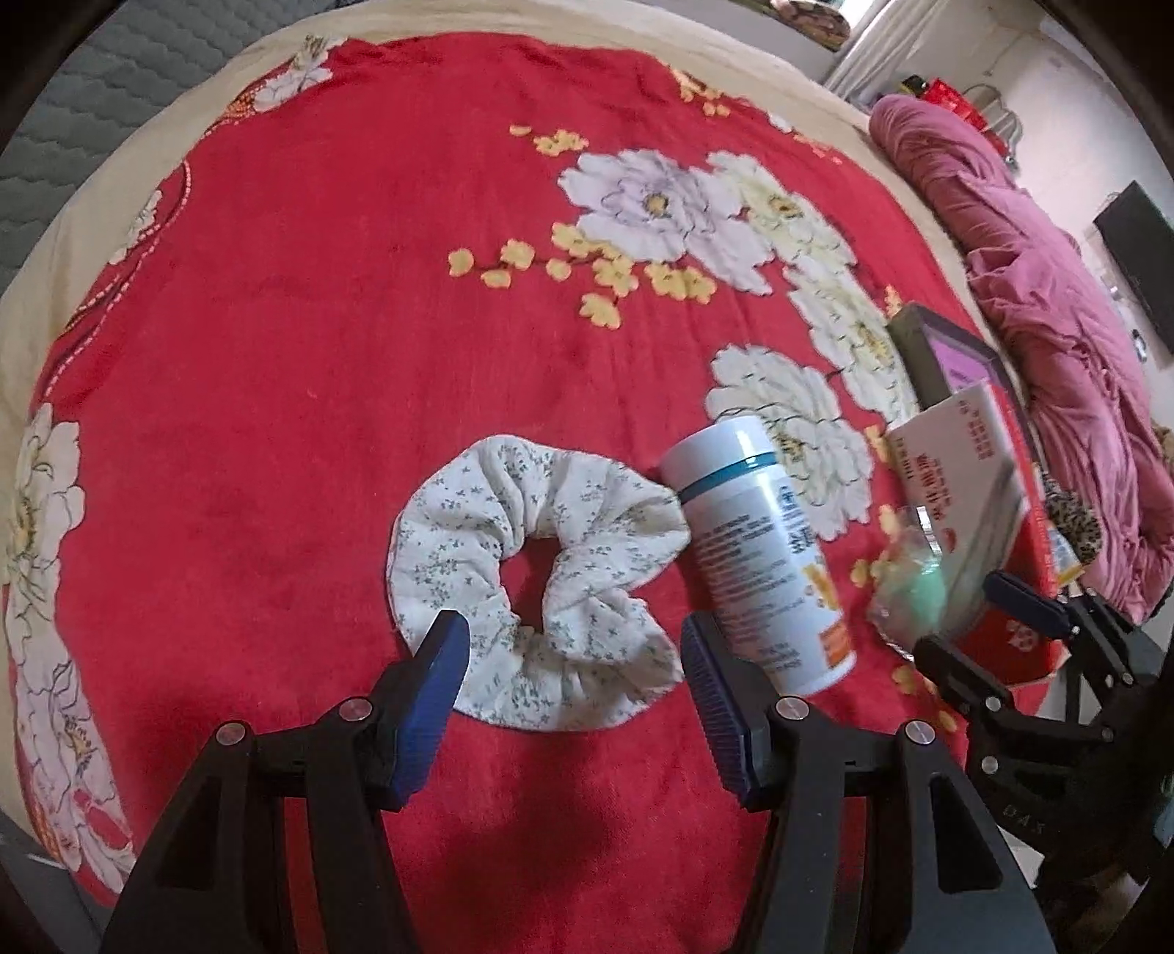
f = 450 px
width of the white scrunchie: 7.9 cm
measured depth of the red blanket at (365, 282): 17.8 cm
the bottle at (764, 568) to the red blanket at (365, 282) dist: 21.1 cm
